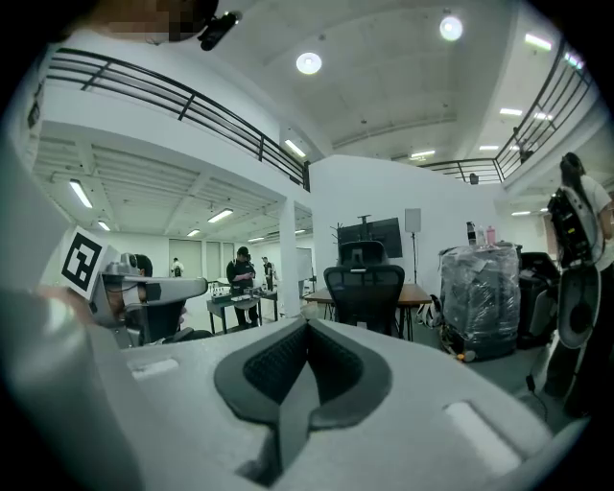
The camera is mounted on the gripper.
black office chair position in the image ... (x=367, y=285)
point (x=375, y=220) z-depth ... 9 feet.
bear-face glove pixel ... No bear-face glove in this image.
